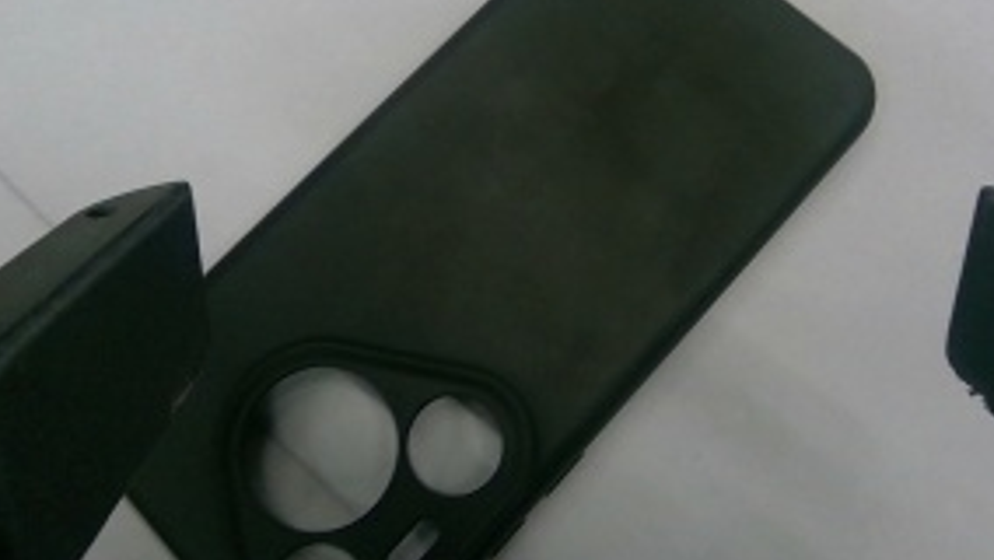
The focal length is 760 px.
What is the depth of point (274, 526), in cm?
13.9
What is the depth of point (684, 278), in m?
0.149
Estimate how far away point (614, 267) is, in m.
0.150
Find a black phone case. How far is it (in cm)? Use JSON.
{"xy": [491, 260], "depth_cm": 15.0}
